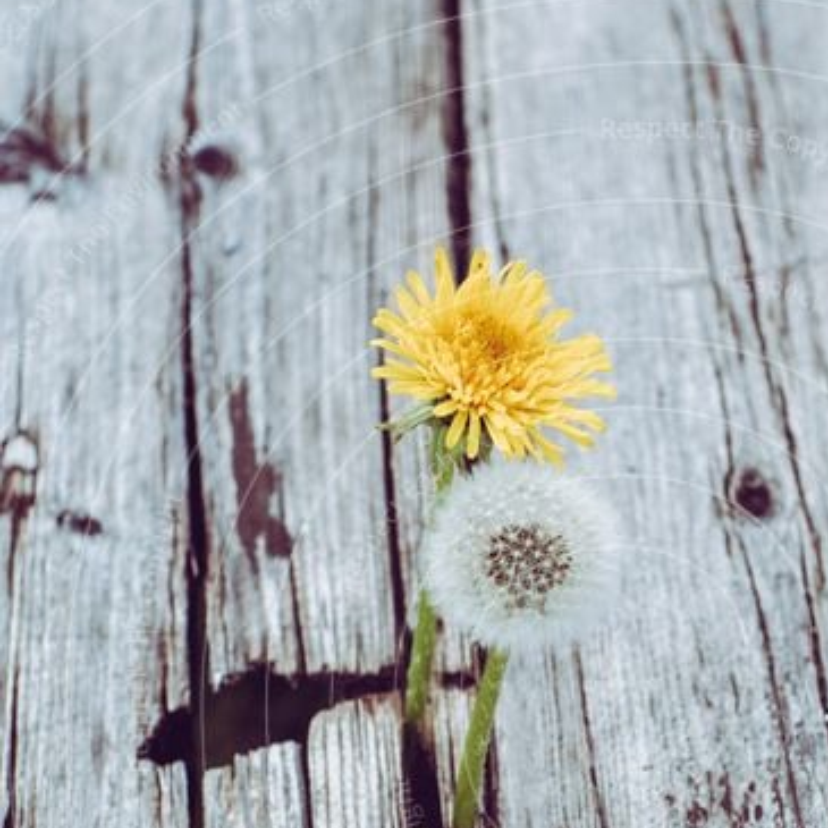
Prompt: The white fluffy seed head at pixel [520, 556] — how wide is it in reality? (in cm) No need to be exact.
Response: approximately 3 cm

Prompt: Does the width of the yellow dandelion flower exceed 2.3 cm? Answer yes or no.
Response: yes

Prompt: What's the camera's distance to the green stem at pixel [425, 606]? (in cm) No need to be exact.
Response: approximately 47 cm

